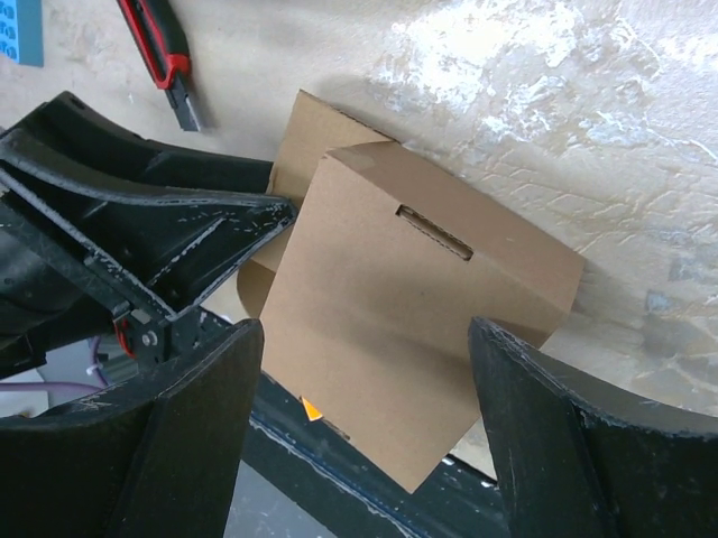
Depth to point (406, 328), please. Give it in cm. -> approx. 16.6 cm
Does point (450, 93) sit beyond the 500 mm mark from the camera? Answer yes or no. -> no
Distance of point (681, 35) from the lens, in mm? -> approx. 151 mm
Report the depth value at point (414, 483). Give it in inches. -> approx. 7.3 in
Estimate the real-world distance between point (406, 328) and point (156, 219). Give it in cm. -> approx. 12.5 cm
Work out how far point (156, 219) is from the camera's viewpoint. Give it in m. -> approx. 0.201 m
